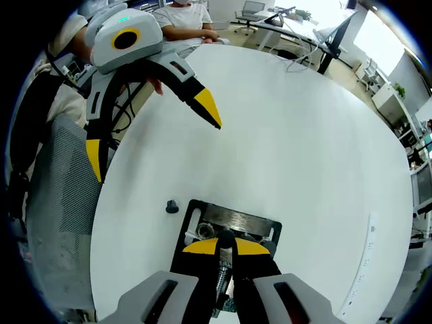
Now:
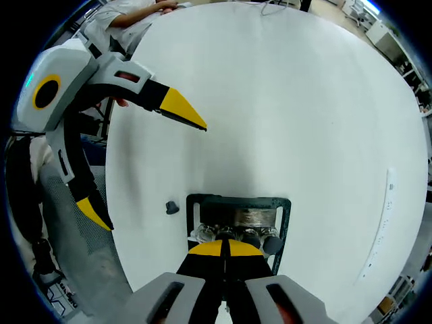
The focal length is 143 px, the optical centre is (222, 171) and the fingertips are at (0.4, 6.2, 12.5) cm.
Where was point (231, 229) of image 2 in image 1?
[231, 230]
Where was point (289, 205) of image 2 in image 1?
[280, 228]
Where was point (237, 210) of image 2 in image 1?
[238, 215]
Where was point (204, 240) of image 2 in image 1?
[201, 238]
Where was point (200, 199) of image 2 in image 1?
[203, 205]
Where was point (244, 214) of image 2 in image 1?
[243, 220]
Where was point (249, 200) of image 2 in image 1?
[247, 214]
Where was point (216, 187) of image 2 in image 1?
[217, 199]
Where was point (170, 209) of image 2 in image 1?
[171, 207]
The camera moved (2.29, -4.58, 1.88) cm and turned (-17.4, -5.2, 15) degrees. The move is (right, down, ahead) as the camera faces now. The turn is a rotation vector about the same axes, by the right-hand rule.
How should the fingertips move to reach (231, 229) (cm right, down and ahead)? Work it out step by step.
In image 1: (231, 230)
Lens distortion: small
Corrected for the turn = (231, 230) rotated by (17.4, 5.2, -15) degrees = (252, 179)
Disparity in y = 179 − 229 = -50 px
Pixels from centre = 179 − 171 = 8 px
Depth = (focal length × move down − pixels from centre × move ahead) ÷ disparity = (143 × (-4.58) − 8 × 1.88) ÷ (-50) = (-654.94 − 15.04) ÷ (-50) = -669.98 ÷ (-50) = 13.4 cm
Right of the camera ≈ 0.8 cm
Down from the camera ≈ 5.7 cm
Offset = (right, down, depth) − fingertips = (0.8, 5.7, 13.4) − (0.4, 6.2, 12.5) = (0.4, -0.5, 0.9) cm
Would closing now pinch that exact spot? maybe
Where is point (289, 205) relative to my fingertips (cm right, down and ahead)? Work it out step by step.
In image 1: (280, 228)
Lens distortion: noticeable, but triangulation still works here
Corrected for the turn = (280, 228) rotated by (17.4, 5.2, -15) degrees = (299, 166)
Disparity in y = 166 − 205 = -39 px
Pixels from centre = 166 − 171 = -5 px
Depth = (focal length × move down − pixels from centre × move ahead) ÷ disparity = (143 × (-4.58) − (-5) × 1.88) ÷ (-39) = (-654.94 − (-9.4)) ÷ (-39) = -645.54 ÷ (-39) = 16.6 cm
Right of the camera ≈ 8.6 cm
Down from the camera ≈ 4.3 cm
Offset = (right, down, depth) − fingertips = (8.6, 4.3, 16.6) − (0.4, 6.2, 12.5) = (8.2, -1.9, 4.1) cm
Would closing now pinch that exact spot? no
